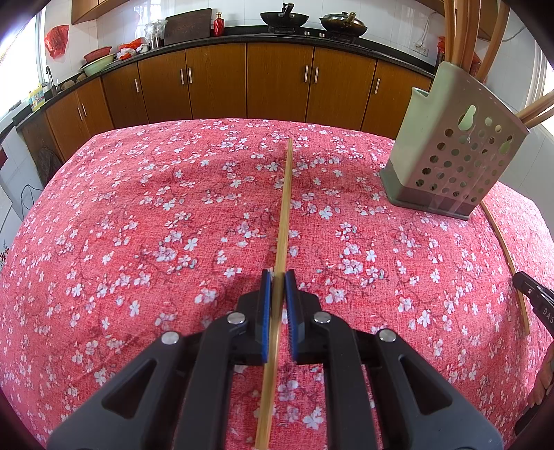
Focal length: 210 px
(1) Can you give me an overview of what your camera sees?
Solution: I see a table covered with a red floral cloth, with a thin wooden stick between my dark gripper fingers and a perforated grey-green holder with sticks in it to the right. Behind the table is a kitchen with brown cabinets and a dark countertop, where two pans sit side by side. Part of another dark gripper shows at the right edge.
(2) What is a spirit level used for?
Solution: A spirit level is used to check whether a surface is perfectly horizontal or vertical.
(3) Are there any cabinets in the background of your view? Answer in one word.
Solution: Yes
(4) Quick one: depth of the grey perforated utensil holder seen at [450, 152] in centimeters? Answer in a sentence.
Solution: Seen from the camera, the grey perforated utensil holder seen at [450, 152] lies at a depth of 12.2 centimeters.
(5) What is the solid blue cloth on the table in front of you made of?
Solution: The cloth on the table isn't solid blue; it is red with a white floral pattern, and I can't be sure what it's made of.
(6) What distance is the bamboo chopstick seen at [284, 207] from the camera at in centimeters? Answer in a sentence.
Solution: From the viewpoint of this photo, the bamboo chopstick seen at [284, 207] is 15.1 centimeters away.
